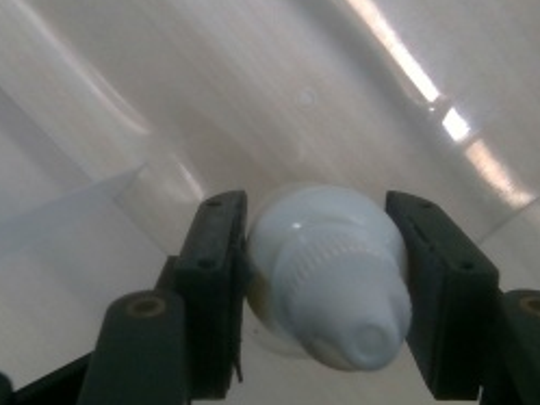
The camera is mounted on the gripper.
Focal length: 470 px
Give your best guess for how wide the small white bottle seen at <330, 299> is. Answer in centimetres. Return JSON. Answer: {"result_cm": 2.6}
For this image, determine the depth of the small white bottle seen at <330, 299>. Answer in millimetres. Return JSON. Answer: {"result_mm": 72}
